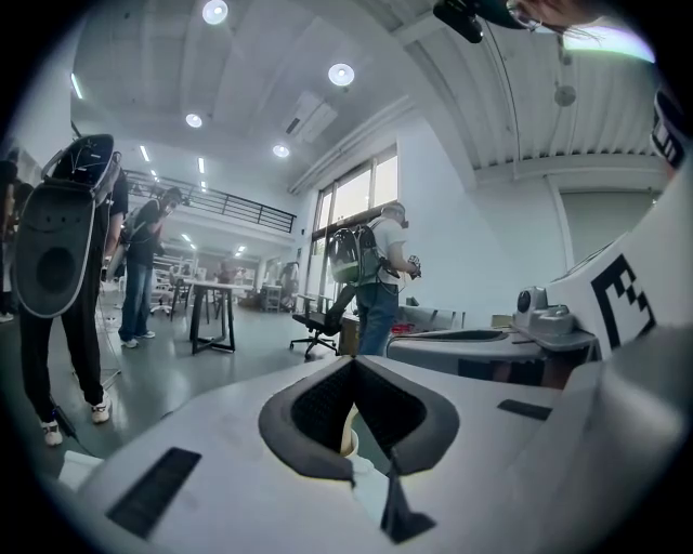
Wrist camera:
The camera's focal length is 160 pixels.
The z-distance from the camera to point (466, 146) is 4.5 ft.
The distance from point (226, 351) to point (437, 193) is 11.5 ft.
In the depth comparison of point (204, 199) and point (235, 318), the closer one is point (235, 318).
The camera is separated from point (437, 193) by 7.1 ft.
From where the picture was taken, point (327, 158) is about 13.7 ft away.
The distance separating point (235, 318) and point (327, 158) is roughly 15.8 ft.
